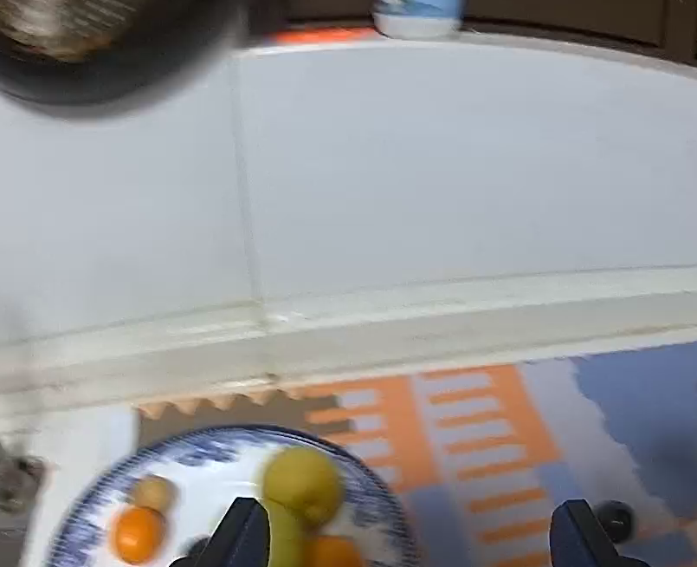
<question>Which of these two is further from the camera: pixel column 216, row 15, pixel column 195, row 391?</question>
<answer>Pixel column 195, row 391</answer>
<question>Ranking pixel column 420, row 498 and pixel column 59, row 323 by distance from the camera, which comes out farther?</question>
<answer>Pixel column 59, row 323</answer>
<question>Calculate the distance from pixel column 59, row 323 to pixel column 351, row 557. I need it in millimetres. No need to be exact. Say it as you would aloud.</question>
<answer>Two hundred ninety-seven millimetres</answer>
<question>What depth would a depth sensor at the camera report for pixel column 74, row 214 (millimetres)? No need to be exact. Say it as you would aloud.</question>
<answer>Three hundred forty-nine millimetres</answer>
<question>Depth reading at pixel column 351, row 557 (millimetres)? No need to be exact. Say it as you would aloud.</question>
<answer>Two hundred forty-four millimetres</answer>
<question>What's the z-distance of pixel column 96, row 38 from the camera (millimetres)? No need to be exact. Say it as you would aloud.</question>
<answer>Two hundred sixty-three millimetres</answer>
